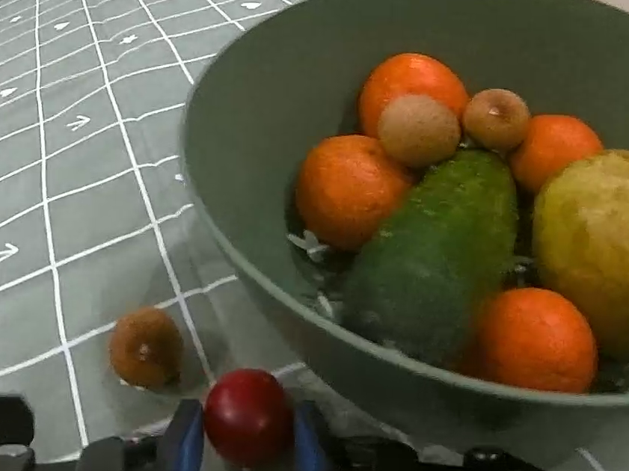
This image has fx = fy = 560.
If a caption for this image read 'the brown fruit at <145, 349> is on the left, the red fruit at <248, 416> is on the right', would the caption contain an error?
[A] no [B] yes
[A] no
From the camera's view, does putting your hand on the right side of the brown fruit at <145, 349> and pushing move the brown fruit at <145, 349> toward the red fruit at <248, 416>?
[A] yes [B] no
[B] no
